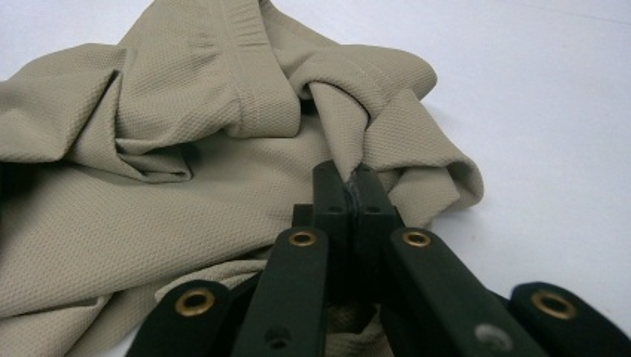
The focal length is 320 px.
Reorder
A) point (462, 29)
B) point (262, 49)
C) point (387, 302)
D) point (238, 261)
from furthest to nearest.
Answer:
point (462, 29) > point (262, 49) > point (238, 261) > point (387, 302)

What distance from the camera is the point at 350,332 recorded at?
81 millimetres

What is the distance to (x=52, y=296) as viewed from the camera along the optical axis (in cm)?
8.7

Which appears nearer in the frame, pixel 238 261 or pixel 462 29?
pixel 238 261

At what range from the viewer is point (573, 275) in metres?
0.115

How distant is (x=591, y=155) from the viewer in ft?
0.475

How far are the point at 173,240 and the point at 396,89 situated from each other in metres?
0.089

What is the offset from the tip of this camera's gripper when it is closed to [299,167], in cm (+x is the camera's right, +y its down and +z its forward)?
(-1.4, -1.0, 0.2)

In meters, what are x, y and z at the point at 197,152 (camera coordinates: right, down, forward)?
(-0.045, -0.010, 0.123)

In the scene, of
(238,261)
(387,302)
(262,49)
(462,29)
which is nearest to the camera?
(387,302)

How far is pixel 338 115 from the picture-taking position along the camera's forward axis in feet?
0.345

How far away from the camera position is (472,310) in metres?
0.051

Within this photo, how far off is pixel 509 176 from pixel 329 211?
10.2 centimetres

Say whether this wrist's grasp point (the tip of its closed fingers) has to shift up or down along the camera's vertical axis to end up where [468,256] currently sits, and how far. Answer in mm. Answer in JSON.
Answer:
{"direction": "down", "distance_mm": 23}

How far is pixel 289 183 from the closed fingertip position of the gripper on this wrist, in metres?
0.018

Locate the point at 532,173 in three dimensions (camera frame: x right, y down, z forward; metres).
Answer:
(0.094, -0.002, 0.140)

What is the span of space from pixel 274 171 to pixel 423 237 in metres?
0.061

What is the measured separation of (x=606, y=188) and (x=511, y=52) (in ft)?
0.310

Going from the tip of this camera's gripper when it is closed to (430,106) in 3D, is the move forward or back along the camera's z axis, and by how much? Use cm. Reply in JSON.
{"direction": "forward", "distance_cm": 5.1}

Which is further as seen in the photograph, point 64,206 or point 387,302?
point 64,206

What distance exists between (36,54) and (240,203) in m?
0.190

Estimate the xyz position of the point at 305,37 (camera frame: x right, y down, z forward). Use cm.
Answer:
(-0.5, -7.1, 16.2)

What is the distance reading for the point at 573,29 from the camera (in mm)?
201

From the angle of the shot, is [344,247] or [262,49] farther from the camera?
[262,49]

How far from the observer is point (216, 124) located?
4.10 inches

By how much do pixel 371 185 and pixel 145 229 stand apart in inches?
2.63

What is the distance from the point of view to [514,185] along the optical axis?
13.6cm
